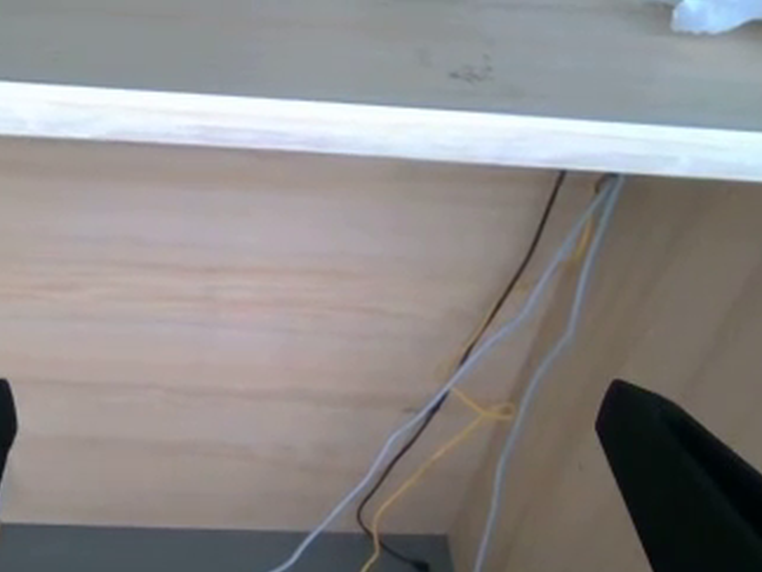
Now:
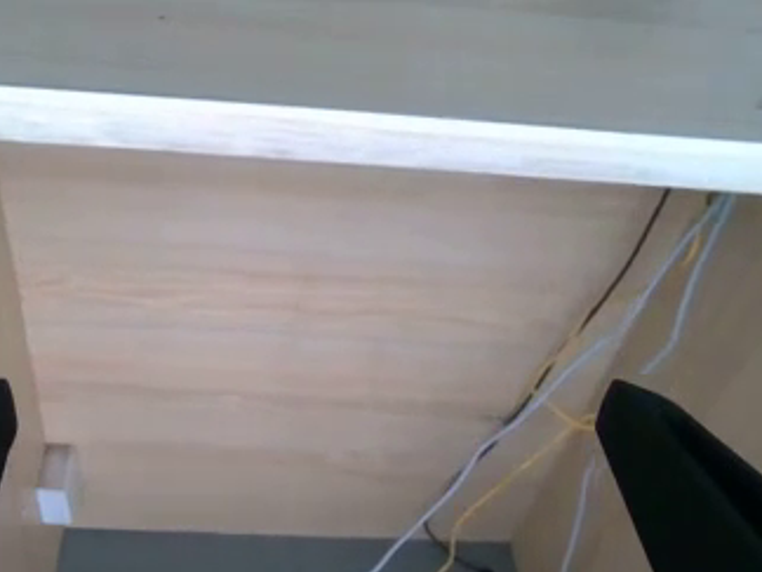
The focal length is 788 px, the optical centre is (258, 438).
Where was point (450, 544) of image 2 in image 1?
[374, 536]
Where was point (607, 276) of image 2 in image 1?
[514, 265]
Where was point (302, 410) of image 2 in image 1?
[223, 403]
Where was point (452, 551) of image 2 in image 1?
[377, 544]
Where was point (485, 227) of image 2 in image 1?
[386, 216]
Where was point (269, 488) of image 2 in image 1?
[199, 481]
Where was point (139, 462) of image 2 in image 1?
[67, 456]
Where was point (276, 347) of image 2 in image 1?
[190, 339]
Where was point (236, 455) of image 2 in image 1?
[162, 448]
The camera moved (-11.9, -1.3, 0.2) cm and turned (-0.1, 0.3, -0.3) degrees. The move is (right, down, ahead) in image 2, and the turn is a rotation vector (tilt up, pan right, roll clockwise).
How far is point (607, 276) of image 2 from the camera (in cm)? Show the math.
Same point in image 1: (514, 265)
Lens distortion: small
With the camera's turn undone = (514, 265) rotated by (0.1, -0.3, 0.3) degrees = (510, 265)
Disparity in x = 510 - 607 = -97 px
Pixels from centre = 510 - 258 = 252 px
Depth = (focal length * move right - pixels from centre * move ahead) / disparity = (788 * (-11.9) - 252 * 0.2) / (-97) = (-9377.2 - 50.4) / (-97) = -9427.6 / (-97) = 97.2 cm
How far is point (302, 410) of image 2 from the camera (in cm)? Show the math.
Same point in image 1: (223, 403)
Lens distortion: small
With the camera's turn undone = (223, 403) rotated by (0.1, -0.3, 0.3) degrees = (219, 401)
Disparity in x = 219 - 302 = -83 px
Pixels from centre = 219 - 258 = -39 px
Depth = (focal length * move right - pixels from centre * move ahead) / disparity = (788 * (-11.9) - (-39) * 0.2) / (-83) = (-9377.2 - (-7.8)) / (-83) = -9369.4 / (-83) = 112.9 cm
